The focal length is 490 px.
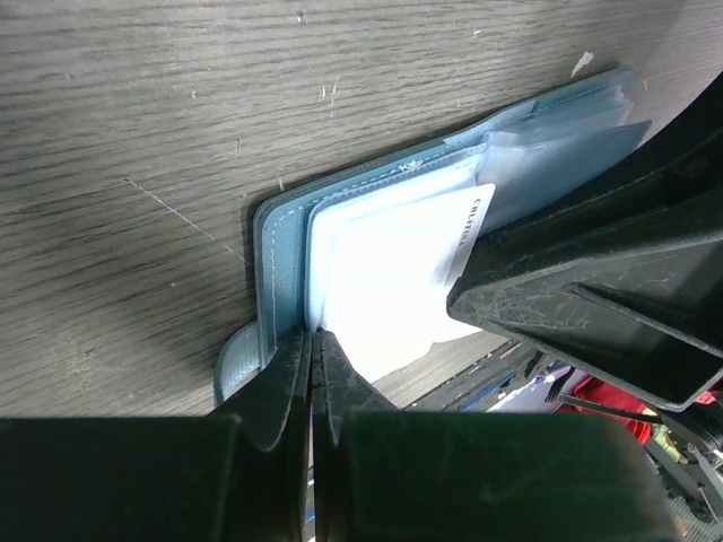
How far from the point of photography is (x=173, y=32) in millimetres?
74

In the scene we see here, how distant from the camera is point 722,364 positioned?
0.497ft

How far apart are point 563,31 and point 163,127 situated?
121 millimetres

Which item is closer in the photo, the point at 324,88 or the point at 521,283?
the point at 324,88

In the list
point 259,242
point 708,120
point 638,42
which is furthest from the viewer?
point 638,42

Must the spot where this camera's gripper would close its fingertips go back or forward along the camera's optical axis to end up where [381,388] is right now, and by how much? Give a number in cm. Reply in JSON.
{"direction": "forward", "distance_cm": 8.7}

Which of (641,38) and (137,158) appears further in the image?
(641,38)

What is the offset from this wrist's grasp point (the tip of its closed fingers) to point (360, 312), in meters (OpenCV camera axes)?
(0.016, -0.006, 0.003)

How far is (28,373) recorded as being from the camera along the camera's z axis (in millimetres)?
94

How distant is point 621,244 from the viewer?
5.63 inches

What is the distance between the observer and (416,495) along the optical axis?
0.102ft

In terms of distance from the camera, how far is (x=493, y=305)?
15.8 cm

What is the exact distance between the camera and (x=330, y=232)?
0.12 meters

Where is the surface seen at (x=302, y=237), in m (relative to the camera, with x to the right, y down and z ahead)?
(-0.015, -0.008, 0.119)

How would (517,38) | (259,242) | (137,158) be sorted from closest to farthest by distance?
(137,158) < (259,242) < (517,38)

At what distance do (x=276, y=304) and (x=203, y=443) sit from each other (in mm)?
97

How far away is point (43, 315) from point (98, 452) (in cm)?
7.2

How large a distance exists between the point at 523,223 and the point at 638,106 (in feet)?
0.33

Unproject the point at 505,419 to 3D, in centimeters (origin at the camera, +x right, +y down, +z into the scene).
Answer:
(1.0, 1.0, 3.5)

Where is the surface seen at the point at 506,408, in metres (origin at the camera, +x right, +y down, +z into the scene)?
(0.131, 0.125, 0.455)

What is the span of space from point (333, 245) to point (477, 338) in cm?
18.1

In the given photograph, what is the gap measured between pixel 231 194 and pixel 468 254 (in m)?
0.10

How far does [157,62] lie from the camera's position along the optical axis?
7.5 cm

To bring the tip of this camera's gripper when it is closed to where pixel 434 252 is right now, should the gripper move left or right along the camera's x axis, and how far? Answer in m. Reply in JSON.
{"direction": "right", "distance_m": 0.039}

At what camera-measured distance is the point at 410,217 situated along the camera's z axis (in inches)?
5.40

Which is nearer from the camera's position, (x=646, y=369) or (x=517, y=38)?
(x=517, y=38)

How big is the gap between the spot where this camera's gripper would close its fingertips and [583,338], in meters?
0.09
